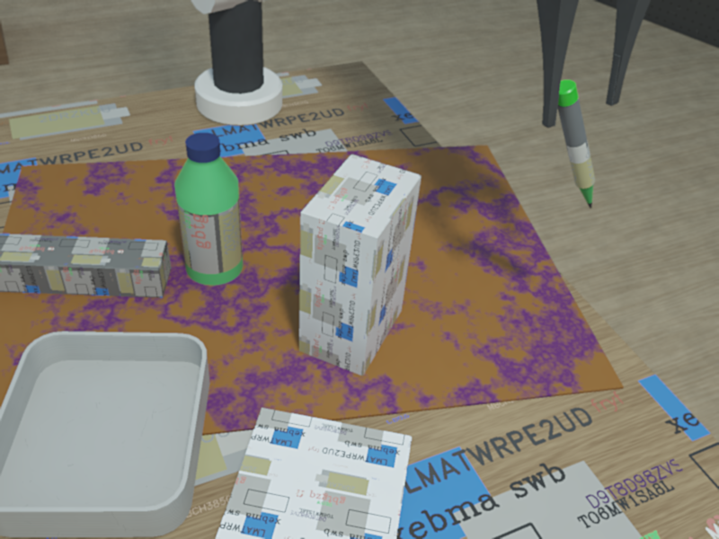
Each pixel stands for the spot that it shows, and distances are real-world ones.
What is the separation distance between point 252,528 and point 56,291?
32.7cm

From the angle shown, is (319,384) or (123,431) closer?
(123,431)

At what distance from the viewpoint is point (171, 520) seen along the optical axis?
51.2 centimetres

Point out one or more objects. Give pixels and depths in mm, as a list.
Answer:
- tray (102, 435): 574 mm
- bottle (208, 213): 653 mm
- box (355, 261): 556 mm
- marker (576, 139): 528 mm

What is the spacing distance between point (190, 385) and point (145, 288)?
12.3 cm

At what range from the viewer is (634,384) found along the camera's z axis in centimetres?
65.6

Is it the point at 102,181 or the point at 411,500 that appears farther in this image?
the point at 102,181

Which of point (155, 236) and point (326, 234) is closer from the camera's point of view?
point (326, 234)

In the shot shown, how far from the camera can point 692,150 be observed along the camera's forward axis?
2.375m

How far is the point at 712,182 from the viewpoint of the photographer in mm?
2238

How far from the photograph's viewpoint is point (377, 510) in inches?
20.39

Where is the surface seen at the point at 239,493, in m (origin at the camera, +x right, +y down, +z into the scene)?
(-0.087, 0.163, 0.521)

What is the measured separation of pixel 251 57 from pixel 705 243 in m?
1.570

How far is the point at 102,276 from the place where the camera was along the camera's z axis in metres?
0.675

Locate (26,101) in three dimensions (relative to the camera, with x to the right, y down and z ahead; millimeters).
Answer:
(-1084, -549, 2335)

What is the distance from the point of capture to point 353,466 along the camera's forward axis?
0.543 metres

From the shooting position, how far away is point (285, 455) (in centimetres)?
54.7

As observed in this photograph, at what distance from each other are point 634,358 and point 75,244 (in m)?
0.545
